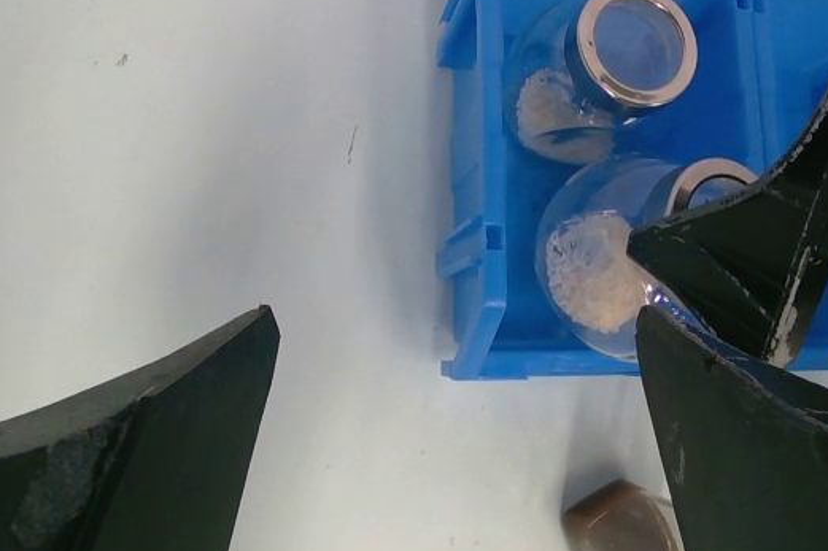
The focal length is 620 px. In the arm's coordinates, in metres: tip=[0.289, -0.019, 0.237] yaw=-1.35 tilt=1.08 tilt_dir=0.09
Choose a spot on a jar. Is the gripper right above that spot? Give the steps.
Jar: at (609, 56)
Where the gripper would land: (369, 347)
Gap right in the image ≈ 0.108 m
Gap up in the image ≈ 0.143 m
Image right, in the arm's axes = (cos(yaw), sin(yaw)) = (cos(-1.35), sin(-1.35)) = (0.219, -0.976)
Image up, in the arm's axes = (-sin(yaw), cos(yaw)) = (0.976, 0.219)
Move = gap right × image right + gap up × image up = 0.108 × (0.219, -0.976) + 0.143 × (0.976, 0.219) = (0.163, -0.074) m
Target = tip + move = (0.289, -0.019) + (0.163, -0.074) = (0.452, -0.093) m
Distance to move = √(0.163² + (-0.074)²) = 0.179 m
Lined up (within 0.02 m)? 0.179 ≥ 0.02, so no
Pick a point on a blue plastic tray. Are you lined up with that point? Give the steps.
Blue plastic tray: at (785, 45)
Where the gripper would land: (369, 347)
Gap right in the image ≈ 0.278 m
Gap up in the image ≈ 0.205 m
Image right, in the arm's axes = (cos(yaw), sin(yaw)) = (cos(-1.35), sin(-1.35)) = (0.219, -0.976)
Image up, in the arm's axes = (-sin(yaw), cos(yaw)) = (0.976, 0.219)
Move = gap right × image right + gap up × image up = 0.278 × (0.219, -0.976) + 0.205 × (0.976, 0.219) = (0.261, -0.226) m
Target = tip + move = (0.289, -0.019) + (0.261, -0.226) = (0.550, -0.245) m
Distance to move = √(0.261² + (-0.226)²) = 0.345 m
Lined up (within 0.02 m)? 0.345 ≥ 0.02, so no
